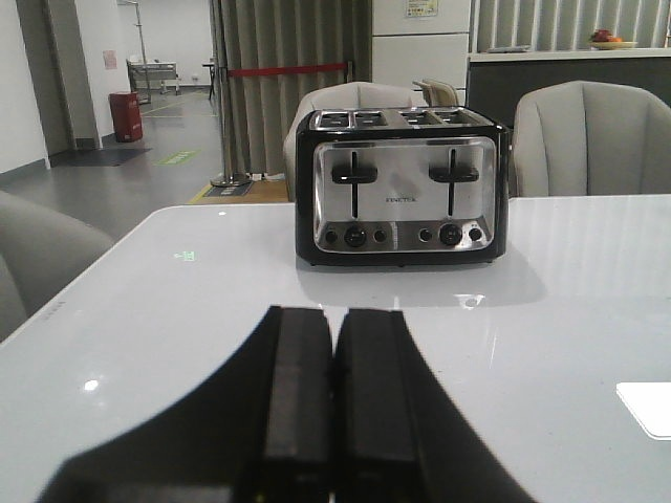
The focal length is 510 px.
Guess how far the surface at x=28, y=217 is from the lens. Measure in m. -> Somewhere near 0.703 meters.
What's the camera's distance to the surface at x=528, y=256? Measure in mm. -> The surface at x=528, y=256 sits about 676 millimeters away.
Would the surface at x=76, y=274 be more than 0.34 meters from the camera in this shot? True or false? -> true
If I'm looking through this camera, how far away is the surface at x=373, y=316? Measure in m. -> 0.112 meters from the camera.
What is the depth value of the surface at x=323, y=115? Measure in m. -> The camera is 0.730 meters from the surface at x=323, y=115.
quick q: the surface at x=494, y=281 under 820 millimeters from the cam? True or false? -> true
